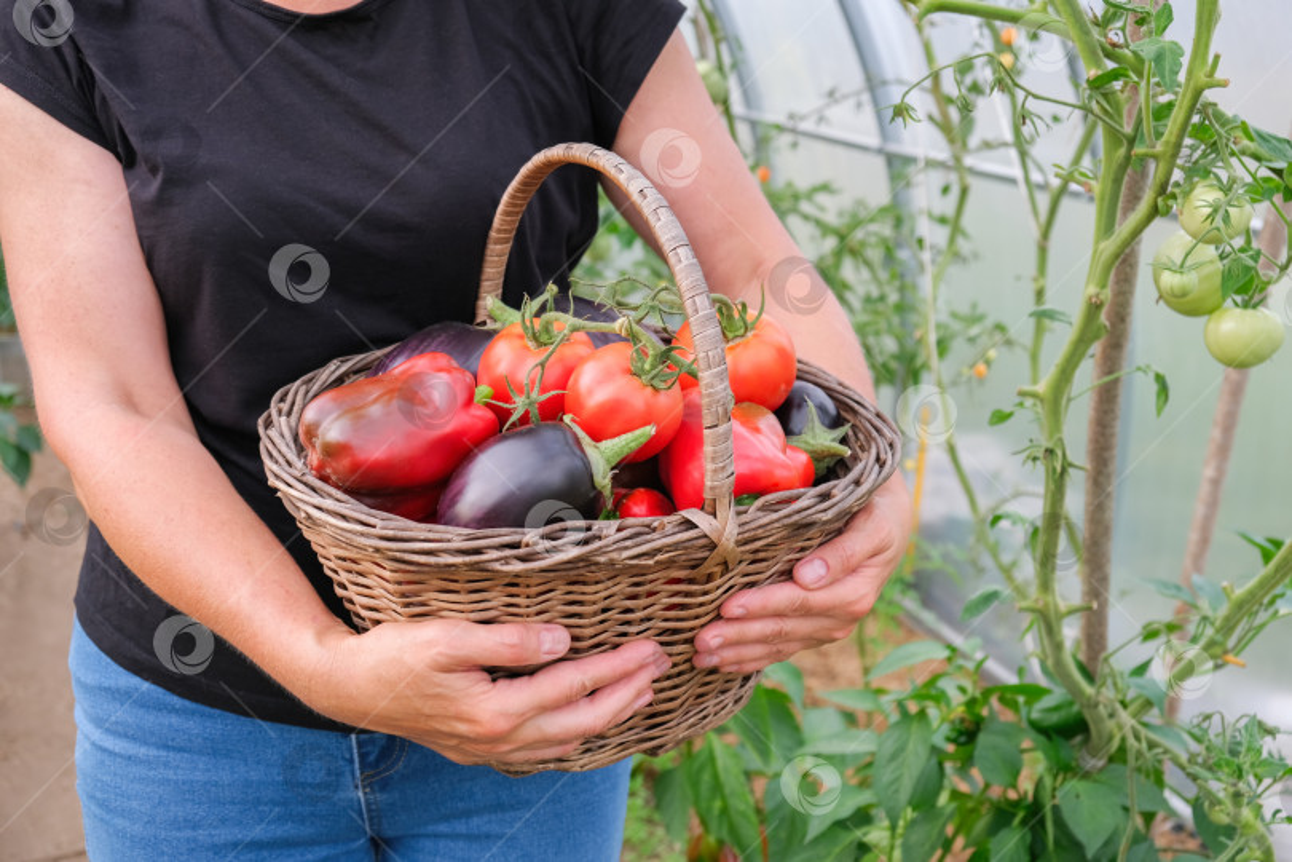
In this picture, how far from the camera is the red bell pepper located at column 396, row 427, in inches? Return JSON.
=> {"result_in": 42.0}
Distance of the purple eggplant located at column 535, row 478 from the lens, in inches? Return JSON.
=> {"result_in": 40.1}
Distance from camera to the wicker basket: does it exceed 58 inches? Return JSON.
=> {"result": false}
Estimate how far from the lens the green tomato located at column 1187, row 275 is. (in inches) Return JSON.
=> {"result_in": 46.5}
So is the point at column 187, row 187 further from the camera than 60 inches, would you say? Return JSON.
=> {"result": false}
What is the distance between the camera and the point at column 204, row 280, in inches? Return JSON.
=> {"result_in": 45.8}
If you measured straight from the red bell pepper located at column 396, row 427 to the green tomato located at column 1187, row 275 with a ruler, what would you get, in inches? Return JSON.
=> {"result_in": 21.8}
